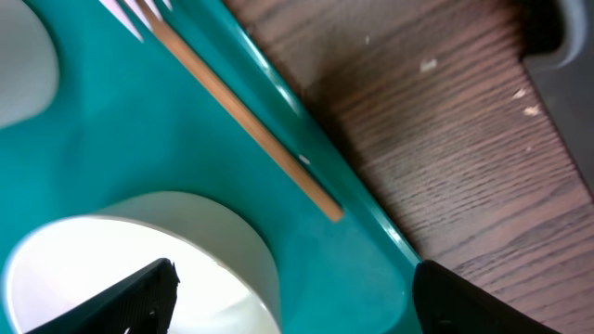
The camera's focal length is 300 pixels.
**Question:** How far off is the spot at pixel 529,57 from whoever took this picture?
**Answer:** 10.7 centimeters

**Question:** Let me know the depth of the spot at pixel 203,266.
**Answer:** 16.1 centimeters

**Question:** how far away is the spot at pixel 568,192 from the camera in this shot
**Answer:** 12.8 centimeters

**Question:** Measure the straight-line distance from the spot at pixel 508,68 to the spot at pixel 568,192.
**Answer:** 6.2 centimeters

